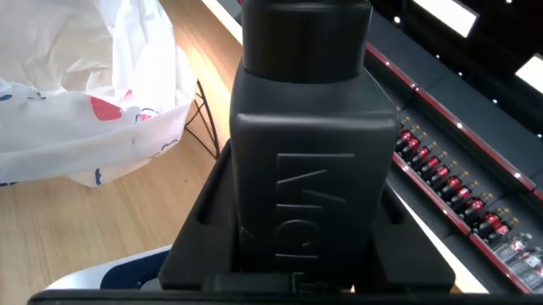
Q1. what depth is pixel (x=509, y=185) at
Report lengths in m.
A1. 1.539 metres

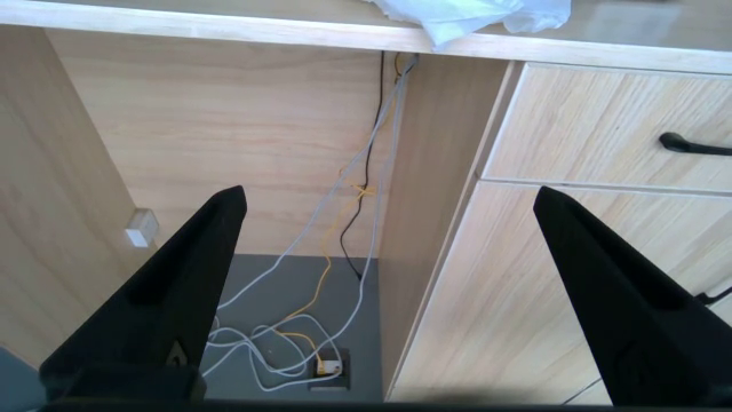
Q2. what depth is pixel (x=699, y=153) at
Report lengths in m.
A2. 0.371 metres

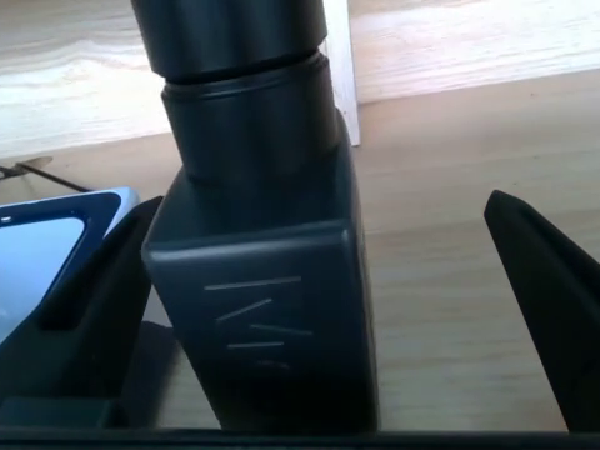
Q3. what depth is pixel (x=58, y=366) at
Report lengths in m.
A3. 0.067 metres

